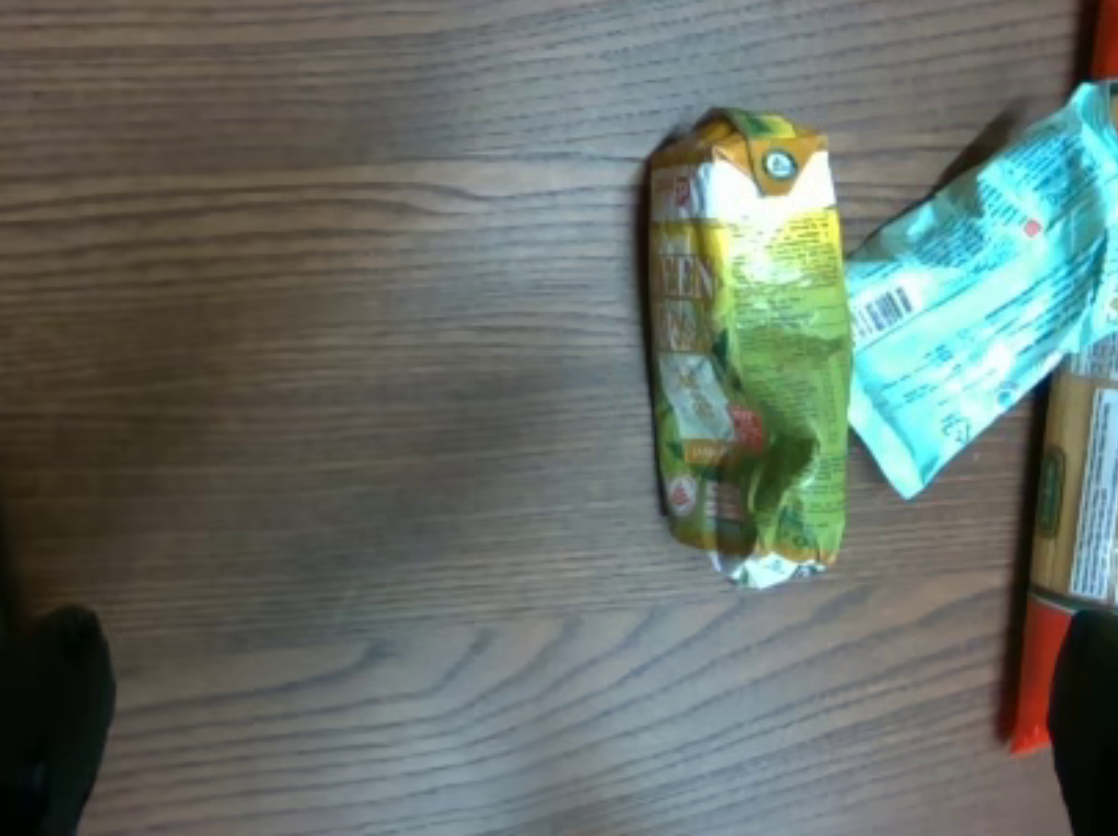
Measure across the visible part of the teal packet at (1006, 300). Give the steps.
True size ≈ 6.9 cm
Opposite edges: (935, 196), (1053, 369)
Apparent size = √((1053 - 935)² + (369 - 196)²) = 209 px
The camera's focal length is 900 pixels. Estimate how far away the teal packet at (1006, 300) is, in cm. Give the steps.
Distance from the camera = focal length × true size / apparent size = 900 × 6.9 / 209 = 29.7 cm
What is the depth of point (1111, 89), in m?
0.299
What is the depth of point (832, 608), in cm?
33.5
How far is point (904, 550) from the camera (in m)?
0.335
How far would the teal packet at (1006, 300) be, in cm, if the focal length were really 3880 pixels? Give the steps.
Distance from the camera = focal length × true size / apparent size = 3880 × 6.9 / 209 = 128.1 cm
